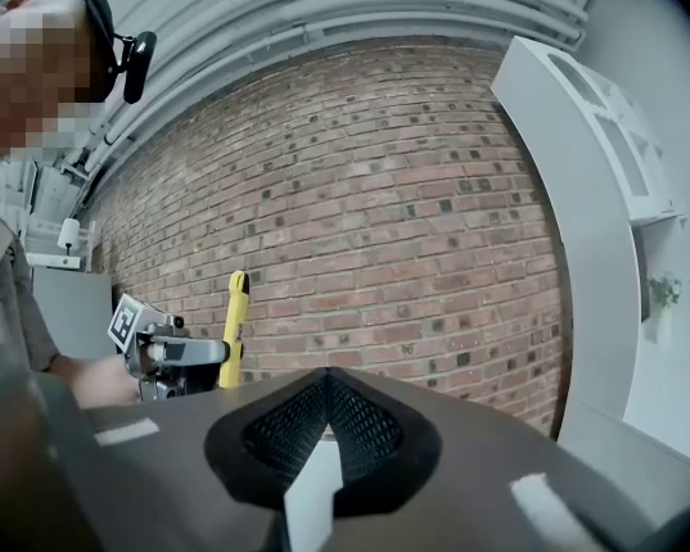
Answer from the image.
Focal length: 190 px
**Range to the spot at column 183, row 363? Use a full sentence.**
The range from the camera to the spot at column 183, row 363 is 16.6 centimetres.

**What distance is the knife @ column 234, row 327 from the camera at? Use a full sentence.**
Measured from the camera, the knife @ column 234, row 327 is 20.3 centimetres away.

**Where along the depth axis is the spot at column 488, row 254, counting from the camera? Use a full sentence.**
Seen from the camera, the spot at column 488, row 254 lies at a depth of 52.1 centimetres.

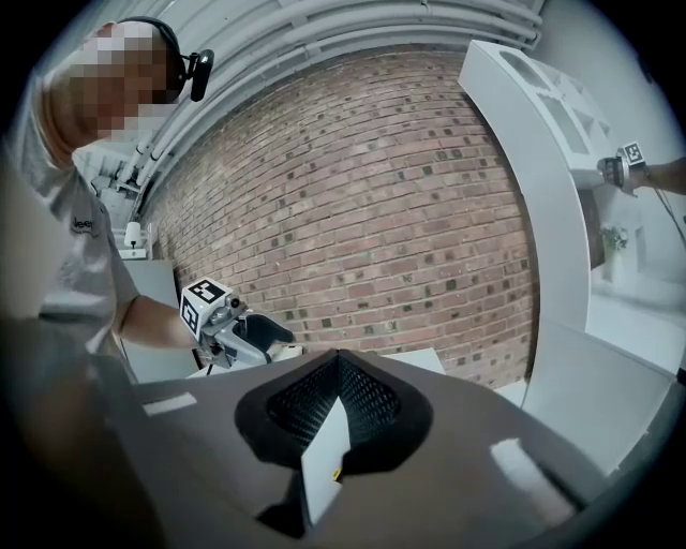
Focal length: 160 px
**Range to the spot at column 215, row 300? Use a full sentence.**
The range from the camera to the spot at column 215, row 300 is 22.9 centimetres.

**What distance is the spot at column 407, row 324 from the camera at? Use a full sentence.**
Measured from the camera, the spot at column 407, row 324 is 61.5 centimetres away.

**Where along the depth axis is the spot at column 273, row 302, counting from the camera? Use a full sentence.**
Seen from the camera, the spot at column 273, row 302 lies at a depth of 74.9 centimetres.

